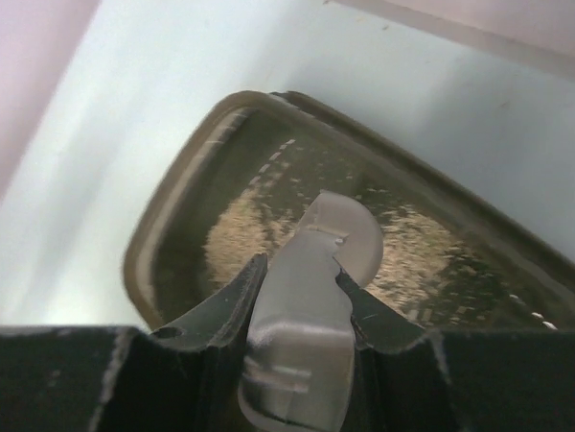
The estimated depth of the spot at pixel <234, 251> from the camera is 16.3 inches.
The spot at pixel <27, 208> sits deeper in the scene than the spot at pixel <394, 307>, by 14.1 inches.
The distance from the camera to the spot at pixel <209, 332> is 3.0 inches.
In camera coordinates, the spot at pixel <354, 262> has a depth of 6.9 inches.
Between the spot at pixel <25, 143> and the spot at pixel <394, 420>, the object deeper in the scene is the spot at pixel <25, 143>.
